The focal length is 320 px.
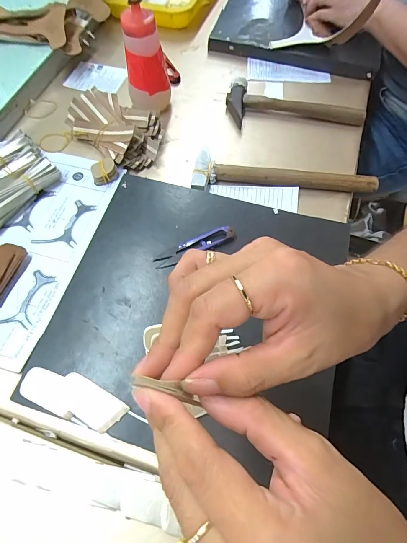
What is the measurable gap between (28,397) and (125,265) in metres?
0.17

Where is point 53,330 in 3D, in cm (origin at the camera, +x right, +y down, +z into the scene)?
(-16.1, 6.3, 34.8)

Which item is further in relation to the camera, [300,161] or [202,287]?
[300,161]

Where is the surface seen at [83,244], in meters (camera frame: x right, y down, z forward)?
(-0.154, -0.035, 0.415)

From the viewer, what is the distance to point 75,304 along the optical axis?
35.7 centimetres

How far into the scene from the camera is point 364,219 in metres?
1.06

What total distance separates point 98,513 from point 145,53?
53.7cm

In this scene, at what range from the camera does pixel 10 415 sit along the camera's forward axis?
1.095 ft

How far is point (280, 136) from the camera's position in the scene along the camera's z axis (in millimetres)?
504

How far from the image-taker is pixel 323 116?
0.51m

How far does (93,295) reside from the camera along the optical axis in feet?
1.19

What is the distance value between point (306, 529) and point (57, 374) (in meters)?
0.28

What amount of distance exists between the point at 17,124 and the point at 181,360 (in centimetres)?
54.4

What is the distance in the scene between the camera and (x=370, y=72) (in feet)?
1.78

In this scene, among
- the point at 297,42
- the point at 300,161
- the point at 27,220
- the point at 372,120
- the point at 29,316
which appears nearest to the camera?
the point at 29,316

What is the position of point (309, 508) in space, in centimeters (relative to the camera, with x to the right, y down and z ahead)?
(3.8, 8.5, 11.7)

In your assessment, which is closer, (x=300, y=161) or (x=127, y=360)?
(x=127, y=360)

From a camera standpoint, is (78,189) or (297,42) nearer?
(78,189)

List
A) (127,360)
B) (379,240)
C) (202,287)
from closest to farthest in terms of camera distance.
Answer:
(202,287)
(127,360)
(379,240)

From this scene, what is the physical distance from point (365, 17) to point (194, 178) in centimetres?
38.2

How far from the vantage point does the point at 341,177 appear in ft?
1.46

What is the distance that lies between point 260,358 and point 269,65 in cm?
59.9

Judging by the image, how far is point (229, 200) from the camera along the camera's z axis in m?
0.42
